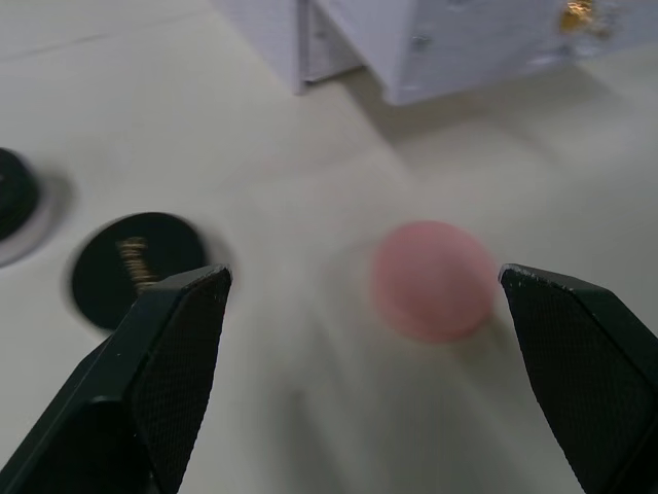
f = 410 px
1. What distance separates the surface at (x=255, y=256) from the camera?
About 18.3 centimeters.
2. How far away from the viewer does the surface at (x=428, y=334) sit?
About 15.8 centimeters.
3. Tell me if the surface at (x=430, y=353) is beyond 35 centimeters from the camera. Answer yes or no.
No.
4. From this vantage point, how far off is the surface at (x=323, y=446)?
About 13.8 centimeters.
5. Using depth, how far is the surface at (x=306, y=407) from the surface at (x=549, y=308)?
About 9.5 centimeters.
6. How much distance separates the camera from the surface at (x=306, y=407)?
About 14.5 centimeters.
